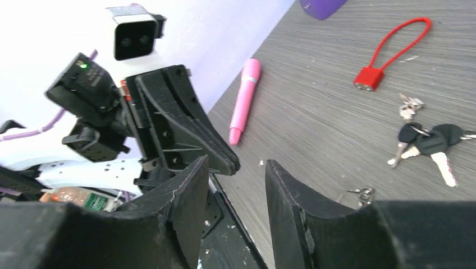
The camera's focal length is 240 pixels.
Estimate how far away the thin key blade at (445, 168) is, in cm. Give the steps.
Physical size ≈ 3.7 cm
Edge pixels: (437, 153), (455, 185)
Size in the image = √((455 − 437)² + (185 − 153)²) = 37 px
Depth = focal length × physical size ÷ size in the image = 240 × 3.7 ÷ 37 = 24.0 cm
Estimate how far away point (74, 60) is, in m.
0.26
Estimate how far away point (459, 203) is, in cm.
3.5
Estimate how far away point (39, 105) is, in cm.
61.8
